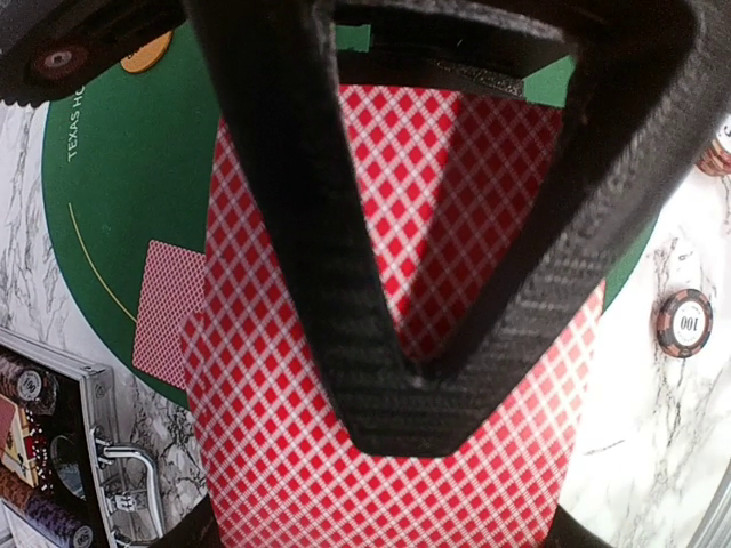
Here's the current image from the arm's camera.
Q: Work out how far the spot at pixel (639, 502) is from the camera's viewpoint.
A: ~18.4 cm
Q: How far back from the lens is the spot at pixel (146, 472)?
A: ~22.2 cm
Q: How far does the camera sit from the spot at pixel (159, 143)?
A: ~21.8 cm
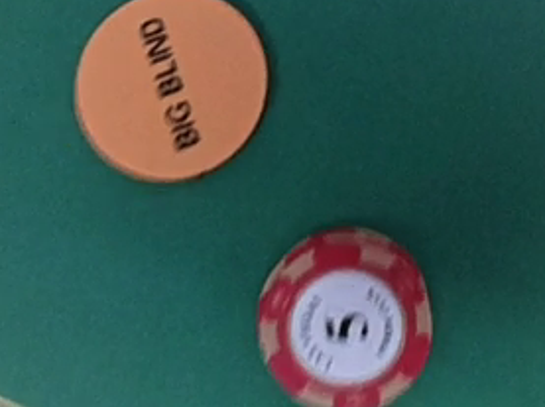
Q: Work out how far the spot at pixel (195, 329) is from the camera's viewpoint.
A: ~16.7 cm
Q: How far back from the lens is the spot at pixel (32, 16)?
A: ~17.4 cm
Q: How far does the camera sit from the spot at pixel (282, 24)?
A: ~17.1 cm
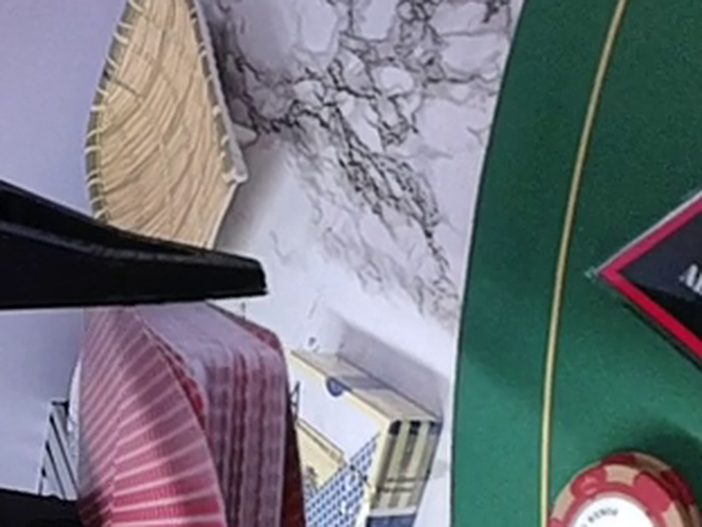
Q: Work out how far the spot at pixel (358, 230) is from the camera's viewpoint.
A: ~28.4 cm
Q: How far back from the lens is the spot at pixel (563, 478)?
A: ~19.0 cm
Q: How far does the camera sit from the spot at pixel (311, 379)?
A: ~26.2 cm
